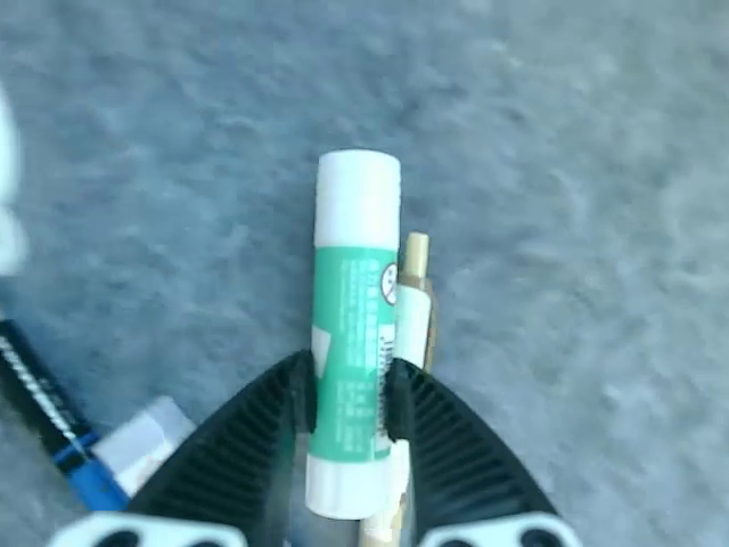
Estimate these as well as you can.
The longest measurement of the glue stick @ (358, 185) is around 3.4 inches.
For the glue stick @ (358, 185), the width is 0.8 inches.
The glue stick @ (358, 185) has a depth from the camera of 4.8 inches.
